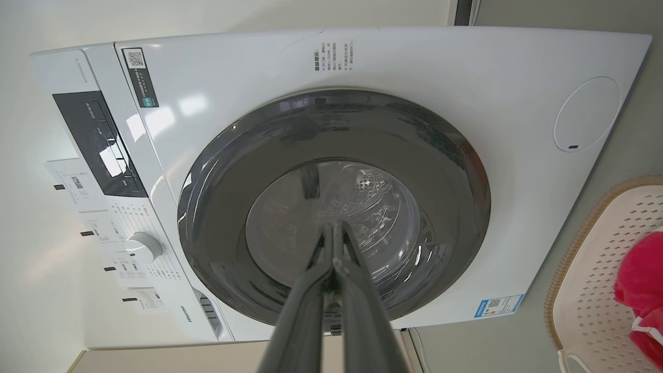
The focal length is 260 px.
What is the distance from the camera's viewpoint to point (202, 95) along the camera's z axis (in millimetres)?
252

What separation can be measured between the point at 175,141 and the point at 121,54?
0.092 metres

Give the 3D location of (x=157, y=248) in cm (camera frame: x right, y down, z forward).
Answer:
(-23.8, 8.3, 34.3)

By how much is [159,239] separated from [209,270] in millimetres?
80

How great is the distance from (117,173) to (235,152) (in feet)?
0.528

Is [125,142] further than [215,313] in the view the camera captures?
No

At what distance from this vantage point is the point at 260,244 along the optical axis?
35.8 centimetres

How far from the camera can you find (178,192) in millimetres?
305

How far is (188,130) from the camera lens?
269 millimetres

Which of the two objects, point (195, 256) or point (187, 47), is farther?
point (195, 256)

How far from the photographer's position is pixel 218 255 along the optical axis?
1.073 feet

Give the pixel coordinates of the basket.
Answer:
[595,269]

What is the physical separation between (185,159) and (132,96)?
0.261 feet

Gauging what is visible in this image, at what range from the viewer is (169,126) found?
0.875 ft

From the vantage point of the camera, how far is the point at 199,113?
0.855ft

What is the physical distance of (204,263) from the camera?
1.078ft

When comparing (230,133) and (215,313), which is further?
(215,313)

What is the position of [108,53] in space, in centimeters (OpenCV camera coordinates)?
(-21.2, -12.8, 23.1)
